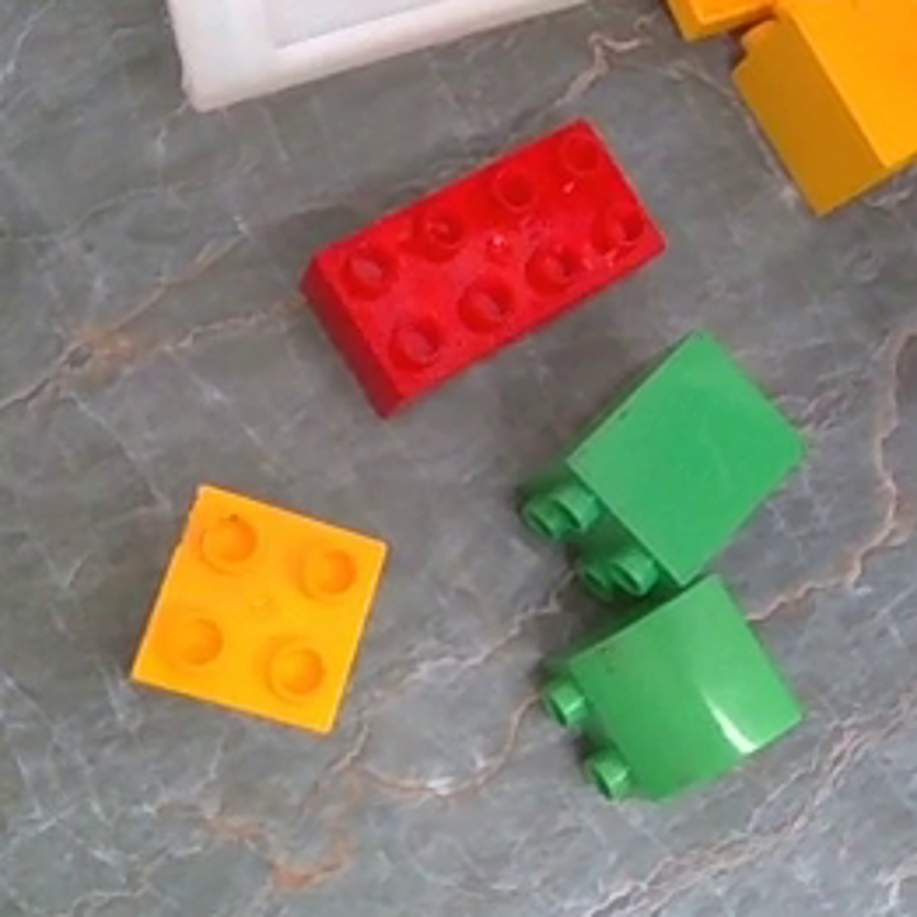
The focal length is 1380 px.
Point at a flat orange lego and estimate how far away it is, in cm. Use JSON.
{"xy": [260, 607], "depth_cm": 21.5}
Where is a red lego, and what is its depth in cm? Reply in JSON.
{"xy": [488, 264], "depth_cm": 26.4}
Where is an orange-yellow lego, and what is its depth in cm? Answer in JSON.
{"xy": [855, 85], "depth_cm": 28.6}
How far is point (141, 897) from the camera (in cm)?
23.6
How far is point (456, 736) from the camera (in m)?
0.260
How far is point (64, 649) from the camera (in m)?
0.240
